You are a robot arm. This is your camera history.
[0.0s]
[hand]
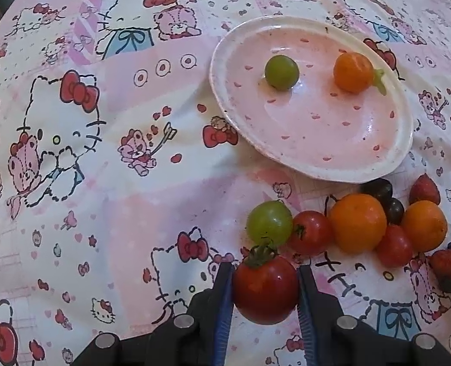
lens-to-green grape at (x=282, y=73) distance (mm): 215
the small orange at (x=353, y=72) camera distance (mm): 215
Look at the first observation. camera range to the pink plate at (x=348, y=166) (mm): 197
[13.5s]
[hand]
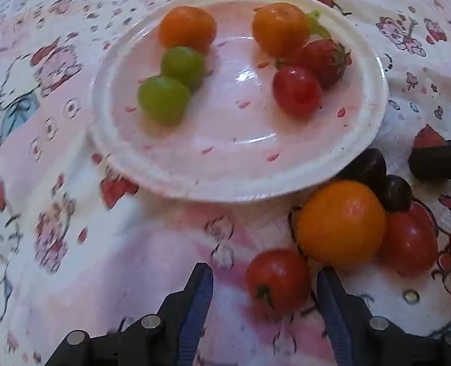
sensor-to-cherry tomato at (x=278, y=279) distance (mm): 105
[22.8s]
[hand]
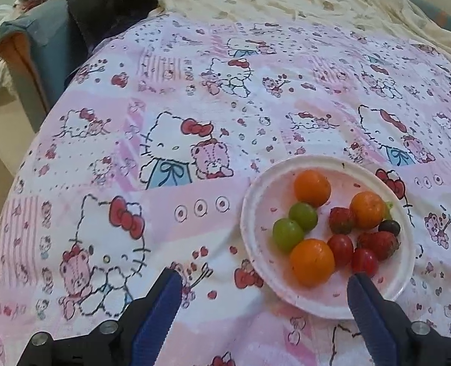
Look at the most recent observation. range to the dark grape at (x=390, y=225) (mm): 248
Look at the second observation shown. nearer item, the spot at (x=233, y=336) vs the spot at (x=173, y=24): spot at (x=233, y=336)
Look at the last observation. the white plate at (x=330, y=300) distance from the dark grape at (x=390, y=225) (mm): 111
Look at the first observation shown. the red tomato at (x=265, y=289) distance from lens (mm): 94
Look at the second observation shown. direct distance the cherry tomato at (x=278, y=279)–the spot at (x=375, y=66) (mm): 148
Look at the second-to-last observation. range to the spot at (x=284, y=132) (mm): 155
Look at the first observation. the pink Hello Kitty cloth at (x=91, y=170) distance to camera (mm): 179
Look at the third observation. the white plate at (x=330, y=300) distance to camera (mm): 215
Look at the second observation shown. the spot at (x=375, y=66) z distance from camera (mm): 144
